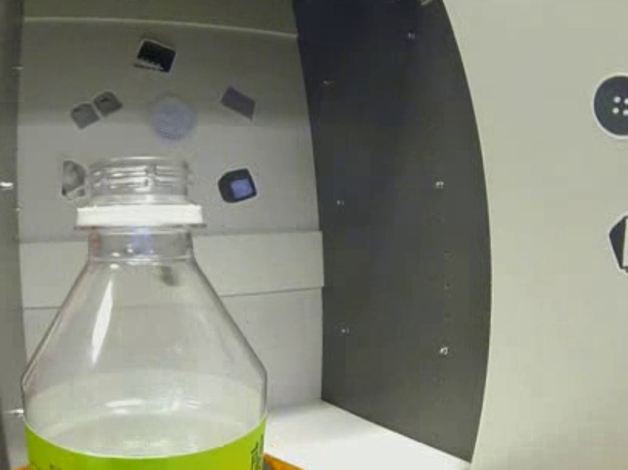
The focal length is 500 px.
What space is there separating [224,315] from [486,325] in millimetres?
319

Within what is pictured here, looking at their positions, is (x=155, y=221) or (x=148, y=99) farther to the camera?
(x=148, y=99)

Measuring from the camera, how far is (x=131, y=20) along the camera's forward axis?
1.705ft

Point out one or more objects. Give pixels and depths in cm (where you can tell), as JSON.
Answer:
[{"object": "white shelf", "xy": [364, 453], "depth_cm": 42.8}, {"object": "clear bottle", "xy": [145, 453]}]

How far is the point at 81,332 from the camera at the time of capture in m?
0.100

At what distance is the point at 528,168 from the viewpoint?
1.115 feet

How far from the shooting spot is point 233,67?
0.577m

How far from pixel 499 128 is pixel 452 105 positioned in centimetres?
6.4

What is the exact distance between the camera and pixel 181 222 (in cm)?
11.4

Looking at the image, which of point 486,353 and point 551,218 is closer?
point 551,218

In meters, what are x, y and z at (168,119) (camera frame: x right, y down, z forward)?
(-0.158, -0.150, 0.526)

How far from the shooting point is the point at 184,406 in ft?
0.320

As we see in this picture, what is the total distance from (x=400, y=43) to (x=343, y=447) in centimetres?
44.6

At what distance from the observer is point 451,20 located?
389 mm

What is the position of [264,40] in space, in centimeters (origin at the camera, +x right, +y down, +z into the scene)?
(-4.9, -28.9, 60.5)

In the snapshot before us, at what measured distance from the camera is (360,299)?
21.01 inches

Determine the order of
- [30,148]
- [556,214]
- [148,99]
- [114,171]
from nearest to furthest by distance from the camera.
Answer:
1. [114,171]
2. [556,214]
3. [30,148]
4. [148,99]

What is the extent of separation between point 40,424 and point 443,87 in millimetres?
424
